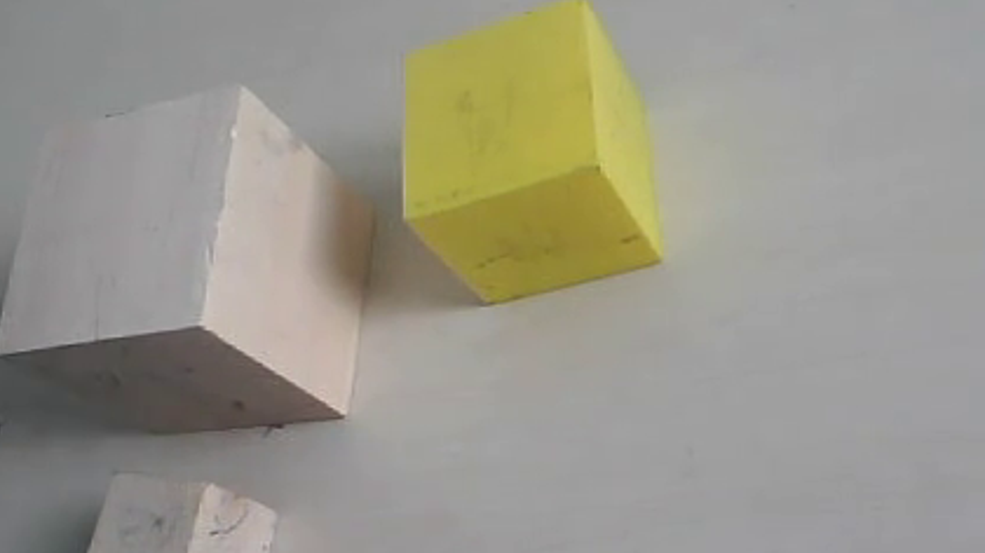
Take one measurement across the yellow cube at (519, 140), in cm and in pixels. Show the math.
Actual size ≈ 8.1 cm
Opposite edges: (491, 27), (556, 286)
Size in pixels = sqrt((556 - 491)^2 + (286 - 27)^2) = 267 px
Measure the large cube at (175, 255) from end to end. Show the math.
Actual size ≈ 10.8 cm
Opposite edges: (22, 236), (362, 280)
Size in pixels = sqrt((362 - 22)^2 + (280 - 236)^2) = 343 px
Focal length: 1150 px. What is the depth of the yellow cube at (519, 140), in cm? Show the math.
Distance from the camera = focal length * actual size / size in pixels = 1150 * 8.1 / 267 = 34.9 cm
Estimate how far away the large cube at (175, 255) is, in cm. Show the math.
Distance from the camera = focal length * actual size / size in pixels = 1150 * 10.8 / 343 = 36.2 cm
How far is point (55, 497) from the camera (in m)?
0.432
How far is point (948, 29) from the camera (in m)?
0.350
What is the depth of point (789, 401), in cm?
32.9
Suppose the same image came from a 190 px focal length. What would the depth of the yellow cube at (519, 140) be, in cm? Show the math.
Distance from the camera = focal length * actual size / size in pixels = 190 * 8.1 / 267 = 5.8 cm
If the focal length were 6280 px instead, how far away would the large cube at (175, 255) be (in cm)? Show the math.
Distance from the camera = focal length * actual size / size in pixels = 6280 * 10.8 / 343 = 197.7 cm
